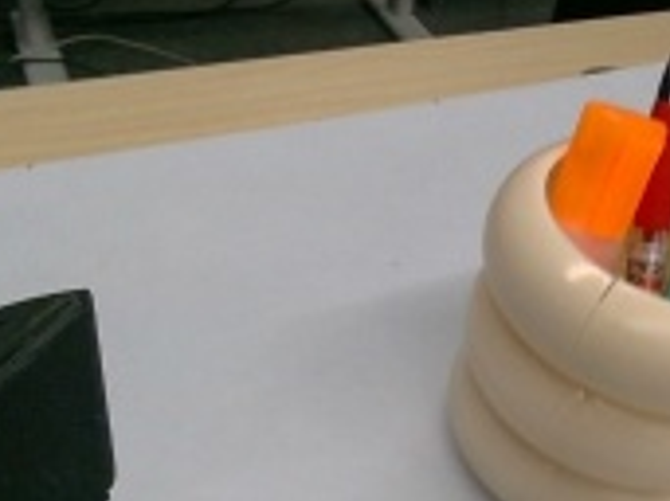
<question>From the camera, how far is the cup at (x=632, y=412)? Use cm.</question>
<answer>~21.3 centimetres</answer>
